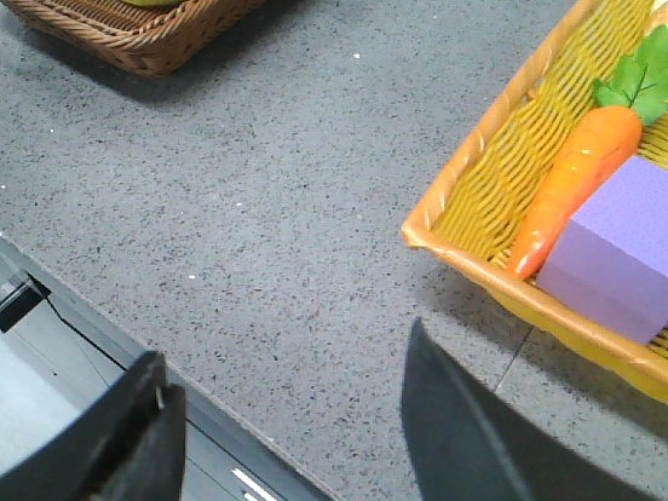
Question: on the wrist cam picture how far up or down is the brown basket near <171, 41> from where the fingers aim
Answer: To bring the jaws onto the brown basket near <171, 41> vertically in the wrist view, the gripper should travel 4.4 centimetres up.

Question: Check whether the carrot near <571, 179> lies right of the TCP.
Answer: yes

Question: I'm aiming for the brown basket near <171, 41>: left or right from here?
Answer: Aligning the TCP with the brown basket near <171, 41> requires a shift to the left.

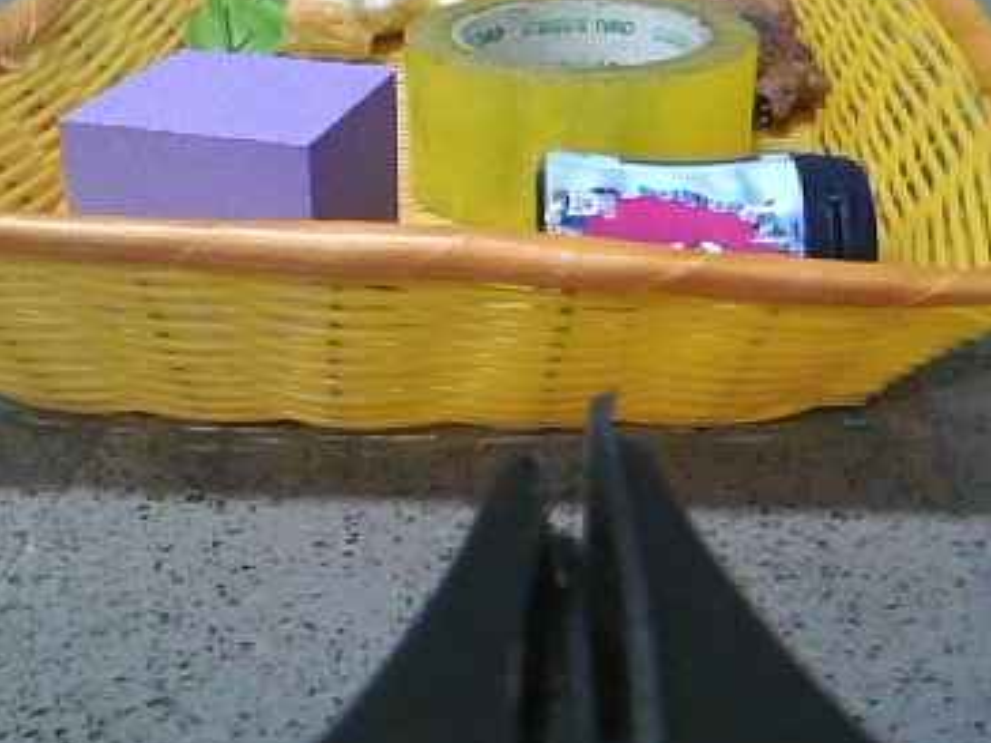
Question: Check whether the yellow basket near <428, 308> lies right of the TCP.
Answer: no

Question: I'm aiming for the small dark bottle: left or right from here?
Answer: Aligning the TCP with the small dark bottle requires a shift to the right.

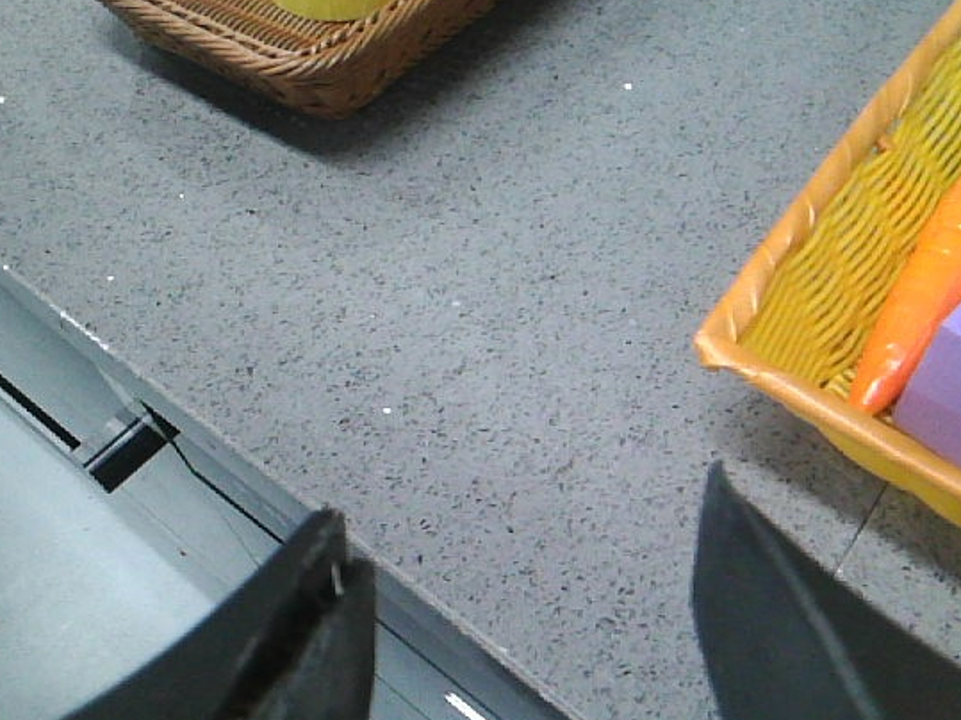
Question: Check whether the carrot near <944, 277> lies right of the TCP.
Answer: yes

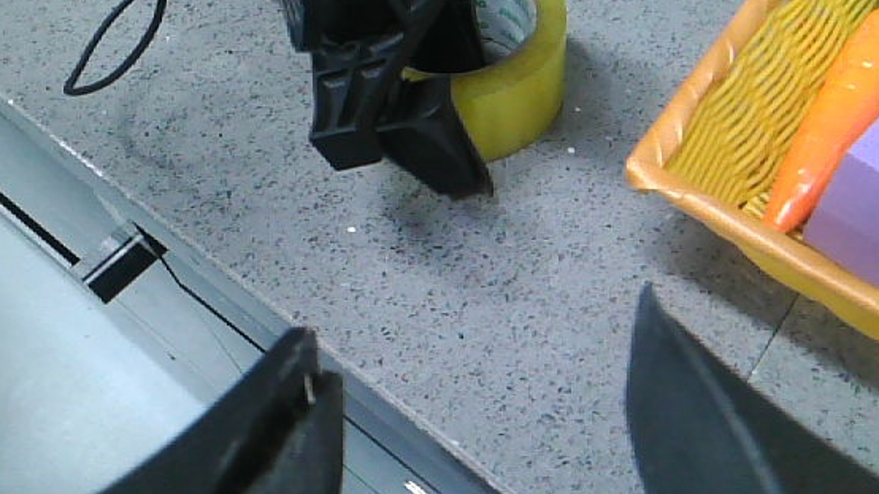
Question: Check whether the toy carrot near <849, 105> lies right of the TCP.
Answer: yes

